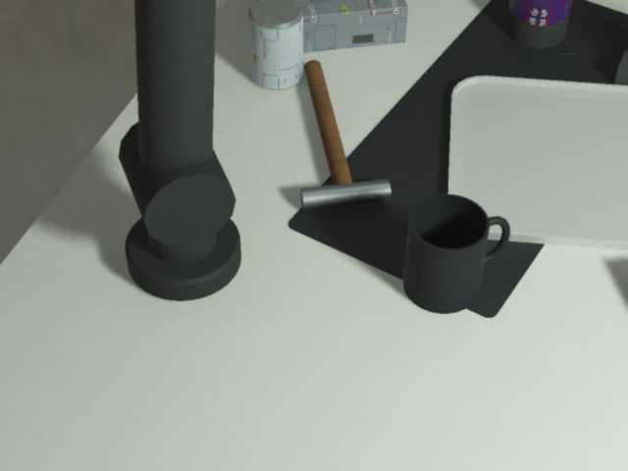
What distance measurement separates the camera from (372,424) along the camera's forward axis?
123.3 cm

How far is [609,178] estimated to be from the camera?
149.7 cm

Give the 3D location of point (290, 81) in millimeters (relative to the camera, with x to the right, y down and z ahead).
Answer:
(-32, -212, 1616)

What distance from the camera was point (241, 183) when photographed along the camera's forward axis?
1491mm

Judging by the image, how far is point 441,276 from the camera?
4.248ft

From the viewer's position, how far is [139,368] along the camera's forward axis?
1.282 m

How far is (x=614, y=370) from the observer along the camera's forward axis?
50.60 inches

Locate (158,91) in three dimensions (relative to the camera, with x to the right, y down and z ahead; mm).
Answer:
(-156, -144, 1172)

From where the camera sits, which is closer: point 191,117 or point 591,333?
point 191,117

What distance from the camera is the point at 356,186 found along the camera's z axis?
144.8cm

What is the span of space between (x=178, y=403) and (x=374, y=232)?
1.111 feet

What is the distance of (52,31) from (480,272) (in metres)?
1.928

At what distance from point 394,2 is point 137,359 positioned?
26.59 inches

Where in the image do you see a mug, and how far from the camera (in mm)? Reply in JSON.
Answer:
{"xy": [446, 269], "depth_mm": 1286}

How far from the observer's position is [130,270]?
1.365 m

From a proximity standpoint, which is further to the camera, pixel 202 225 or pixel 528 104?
pixel 528 104

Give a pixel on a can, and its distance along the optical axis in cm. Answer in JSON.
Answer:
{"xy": [276, 43], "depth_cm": 156.2}

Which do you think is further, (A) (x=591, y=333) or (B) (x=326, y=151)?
(B) (x=326, y=151)

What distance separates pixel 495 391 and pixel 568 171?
37.3 centimetres
